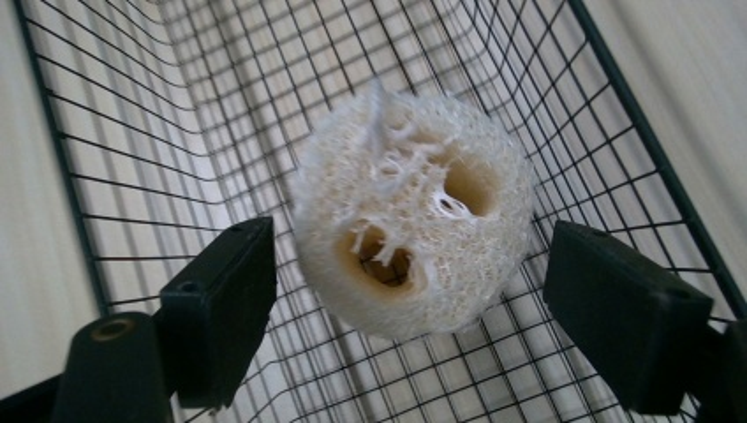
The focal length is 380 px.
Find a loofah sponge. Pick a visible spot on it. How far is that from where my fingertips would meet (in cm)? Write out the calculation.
Where the fingertips would meet: pixel (402, 240), depth ≈ 11.2 cm
Loofah sponge: pixel (411, 185), depth ≈ 9.2 cm
Ahead = object depth - fingertip depth = 9.2 - 11.2 = -2.0 cm
Right of the fingertips ≈ 0.0 cm
Down from the fingertips ≈ -1.5 cm
Total distance = √(ahead² + right² + down²) = √((-2.0)² + 0.0² + (-1.5)²) = 2.5 cm
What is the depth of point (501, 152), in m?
0.089
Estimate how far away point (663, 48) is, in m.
0.163
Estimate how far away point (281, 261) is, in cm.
18.1
